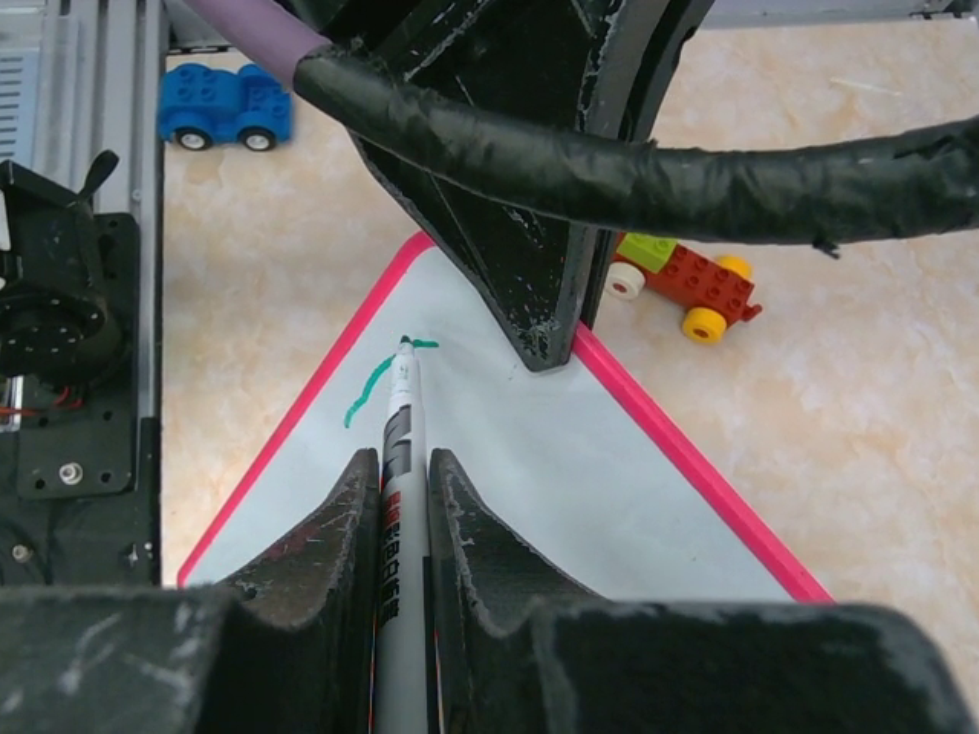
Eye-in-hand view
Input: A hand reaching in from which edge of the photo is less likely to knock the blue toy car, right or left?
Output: right
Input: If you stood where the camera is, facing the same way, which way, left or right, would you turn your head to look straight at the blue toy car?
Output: left
